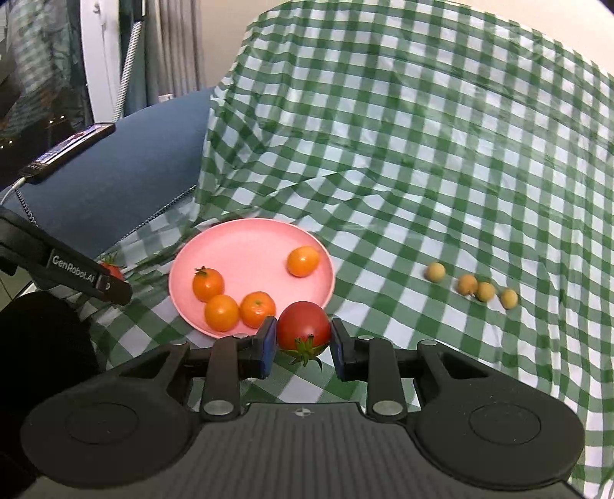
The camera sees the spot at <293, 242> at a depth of 39.1 centimeters.
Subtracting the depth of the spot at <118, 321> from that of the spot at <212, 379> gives -21.3 centimeters.
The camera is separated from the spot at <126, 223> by 34.2 centimeters.
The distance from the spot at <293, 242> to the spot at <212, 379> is 32.7 centimeters.
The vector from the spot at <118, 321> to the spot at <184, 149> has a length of 27.4 centimeters.
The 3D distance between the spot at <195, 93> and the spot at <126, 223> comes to 32.9 centimeters.
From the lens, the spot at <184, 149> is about 40.1 centimeters away.
